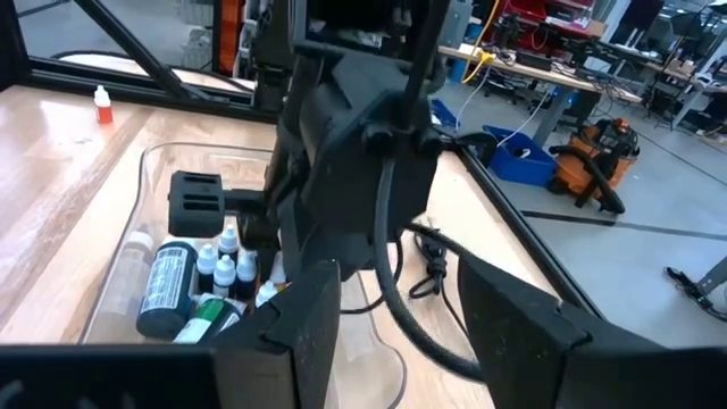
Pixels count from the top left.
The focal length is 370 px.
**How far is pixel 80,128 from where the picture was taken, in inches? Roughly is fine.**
19

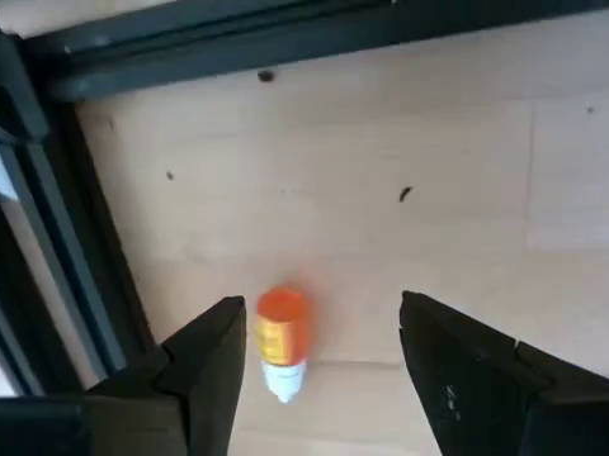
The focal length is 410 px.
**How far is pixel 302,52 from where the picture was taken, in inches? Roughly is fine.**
4

